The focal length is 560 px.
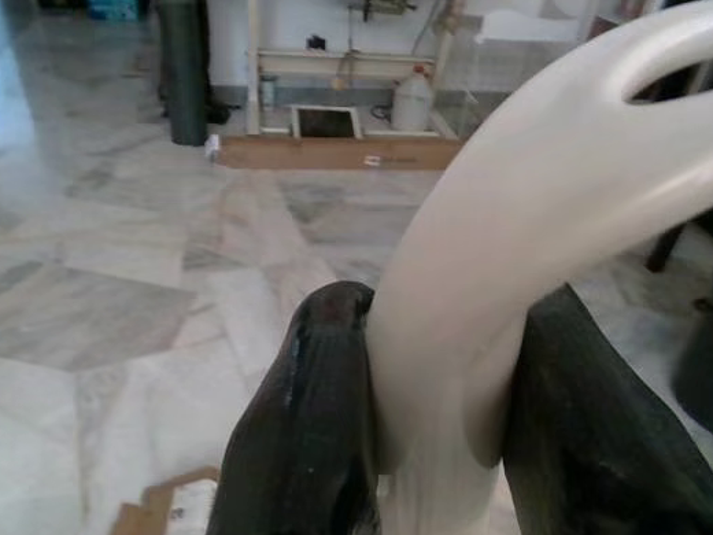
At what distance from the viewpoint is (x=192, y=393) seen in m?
1.020

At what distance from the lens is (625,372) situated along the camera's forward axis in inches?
2.63

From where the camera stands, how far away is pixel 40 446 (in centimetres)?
90.2

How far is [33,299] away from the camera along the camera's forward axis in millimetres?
1183

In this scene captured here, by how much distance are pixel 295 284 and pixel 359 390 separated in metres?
1.262

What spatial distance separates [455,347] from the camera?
2.56 inches

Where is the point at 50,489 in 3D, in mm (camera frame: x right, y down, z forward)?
(-482, 348, 848)

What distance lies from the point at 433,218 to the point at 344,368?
0.021 metres

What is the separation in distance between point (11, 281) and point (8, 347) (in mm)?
224

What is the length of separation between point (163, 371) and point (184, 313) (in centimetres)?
17.1

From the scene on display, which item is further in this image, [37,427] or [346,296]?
[37,427]

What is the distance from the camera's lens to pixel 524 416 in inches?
2.73

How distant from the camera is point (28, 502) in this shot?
829 mm

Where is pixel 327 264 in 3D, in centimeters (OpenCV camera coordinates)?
(-7.5, -0.9, 140.1)

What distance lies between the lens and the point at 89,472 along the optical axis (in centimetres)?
87.6

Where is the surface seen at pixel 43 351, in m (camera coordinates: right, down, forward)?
(-0.616, 0.166, 1.062)

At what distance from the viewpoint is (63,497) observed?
841 mm

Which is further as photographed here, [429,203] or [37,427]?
[37,427]

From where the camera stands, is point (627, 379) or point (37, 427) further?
point (37, 427)

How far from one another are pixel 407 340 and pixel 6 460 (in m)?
1.042
